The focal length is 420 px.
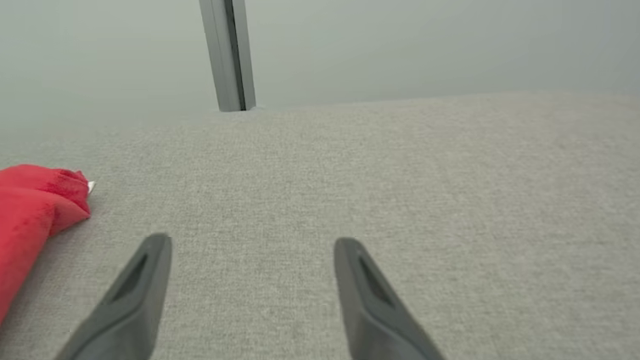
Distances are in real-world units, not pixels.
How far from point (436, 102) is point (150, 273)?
34.3cm

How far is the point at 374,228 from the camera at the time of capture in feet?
0.77

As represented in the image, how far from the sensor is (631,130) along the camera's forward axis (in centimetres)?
32.9

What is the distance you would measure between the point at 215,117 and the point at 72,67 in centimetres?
41.4

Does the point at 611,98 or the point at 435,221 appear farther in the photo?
the point at 611,98

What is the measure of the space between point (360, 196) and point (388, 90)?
469mm

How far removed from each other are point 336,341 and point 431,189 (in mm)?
126

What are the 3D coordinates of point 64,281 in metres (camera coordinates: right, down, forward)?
(-0.134, 0.052, 0.197)

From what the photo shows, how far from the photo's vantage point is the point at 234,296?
0.625 feet

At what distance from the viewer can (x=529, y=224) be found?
236mm

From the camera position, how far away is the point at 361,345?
87 mm

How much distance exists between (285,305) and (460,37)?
0.58 meters

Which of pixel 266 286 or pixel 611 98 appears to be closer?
pixel 266 286

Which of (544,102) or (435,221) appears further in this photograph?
(544,102)

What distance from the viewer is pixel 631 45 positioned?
26.27 inches

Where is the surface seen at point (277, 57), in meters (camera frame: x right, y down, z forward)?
(-0.068, -0.188, 0.660)

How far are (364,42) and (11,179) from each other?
53.4 cm

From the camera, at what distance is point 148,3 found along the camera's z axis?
60.2 centimetres

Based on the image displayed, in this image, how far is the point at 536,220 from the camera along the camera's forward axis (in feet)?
0.79

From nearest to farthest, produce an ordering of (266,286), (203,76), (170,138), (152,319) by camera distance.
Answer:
1. (152,319)
2. (266,286)
3. (170,138)
4. (203,76)

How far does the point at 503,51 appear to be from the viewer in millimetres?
668

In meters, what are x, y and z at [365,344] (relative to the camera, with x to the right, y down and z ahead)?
(0.009, 0.034, 0.086)

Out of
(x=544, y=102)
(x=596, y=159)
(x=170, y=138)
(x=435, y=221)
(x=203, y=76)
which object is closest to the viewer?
(x=435, y=221)
